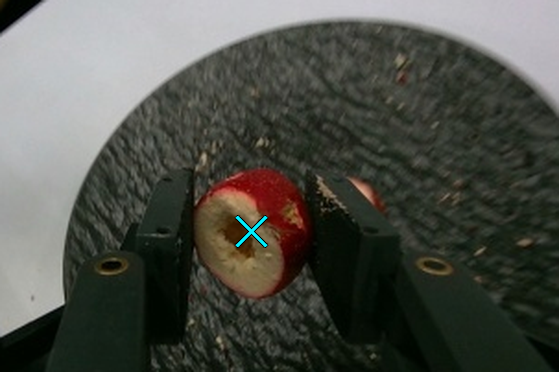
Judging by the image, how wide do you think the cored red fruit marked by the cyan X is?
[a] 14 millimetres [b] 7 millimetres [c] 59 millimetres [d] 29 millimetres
d
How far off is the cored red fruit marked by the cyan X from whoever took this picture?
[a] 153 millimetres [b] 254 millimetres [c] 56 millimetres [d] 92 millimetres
d
